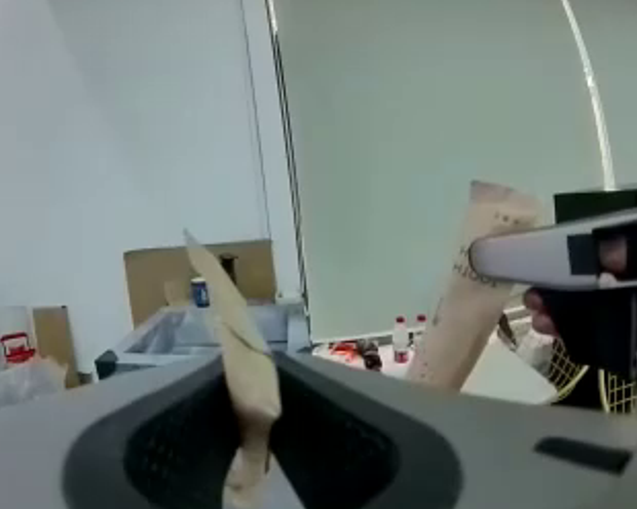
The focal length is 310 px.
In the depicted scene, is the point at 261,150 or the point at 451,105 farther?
the point at 451,105

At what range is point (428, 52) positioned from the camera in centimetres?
128.2

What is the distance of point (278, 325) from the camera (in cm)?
100.8

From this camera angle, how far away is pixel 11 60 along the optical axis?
90.4 cm

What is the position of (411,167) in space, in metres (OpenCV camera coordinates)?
(0.425, -0.378, 1.355)

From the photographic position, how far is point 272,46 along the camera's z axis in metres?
1.051

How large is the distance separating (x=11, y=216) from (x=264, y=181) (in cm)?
128.8

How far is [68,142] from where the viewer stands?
3.360ft

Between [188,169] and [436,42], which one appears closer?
[188,169]

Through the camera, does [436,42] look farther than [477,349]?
Yes

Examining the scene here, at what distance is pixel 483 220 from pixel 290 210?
3.192 feet

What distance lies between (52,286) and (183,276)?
2.302 feet

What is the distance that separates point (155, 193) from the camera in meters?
1.102

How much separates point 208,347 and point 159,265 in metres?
0.387

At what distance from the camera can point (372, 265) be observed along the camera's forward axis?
1.405 meters

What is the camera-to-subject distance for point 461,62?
4.281ft

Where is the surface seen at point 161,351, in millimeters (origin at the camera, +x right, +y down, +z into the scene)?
(-476, 322, 881)

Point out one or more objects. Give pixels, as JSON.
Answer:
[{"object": "flat tan paper toothbrush pack", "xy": [247, 368]}]
